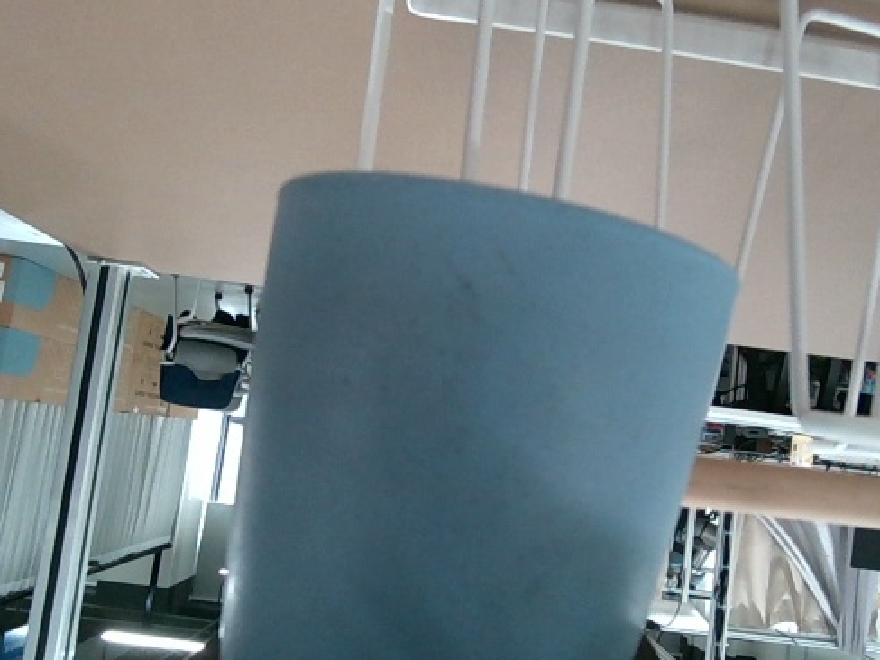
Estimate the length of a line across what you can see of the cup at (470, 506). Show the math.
Real size ~ 7.0 cm
Endpoints: (240, 478), (671, 531)
Size in pixels = sqrt((671 - 240)**2 + (531 - 478)**2) = 434 px
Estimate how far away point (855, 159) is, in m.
0.360
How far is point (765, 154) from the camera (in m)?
0.343
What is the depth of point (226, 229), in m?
0.635
